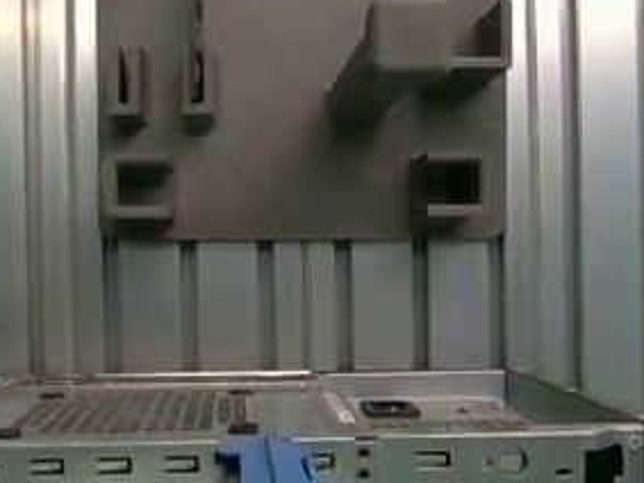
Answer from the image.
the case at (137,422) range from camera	31.6cm
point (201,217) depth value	45.3cm
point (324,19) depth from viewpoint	46.1cm
